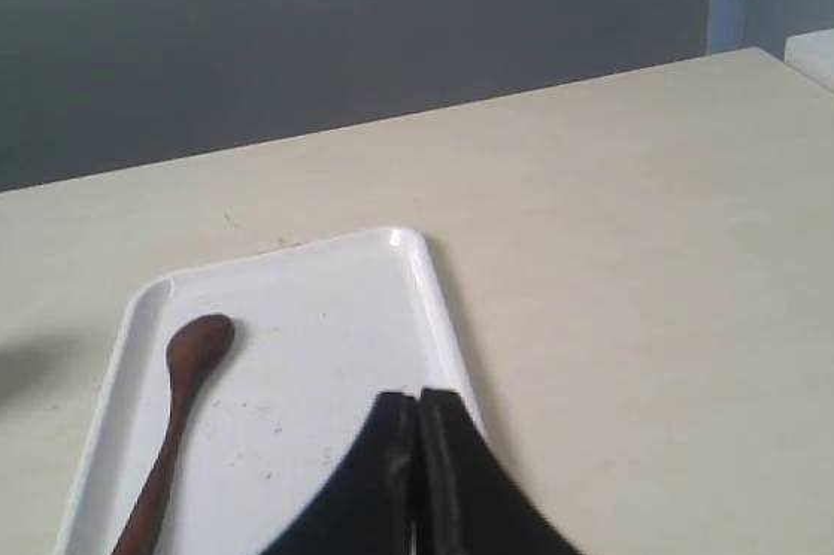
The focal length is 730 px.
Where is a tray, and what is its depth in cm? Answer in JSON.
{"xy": [340, 318], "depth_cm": 44.0}
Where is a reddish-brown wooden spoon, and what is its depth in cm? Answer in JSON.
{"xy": [202, 343], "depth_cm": 42.5}
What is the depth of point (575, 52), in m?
0.917
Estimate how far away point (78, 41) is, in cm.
82.1
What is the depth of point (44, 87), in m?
0.843
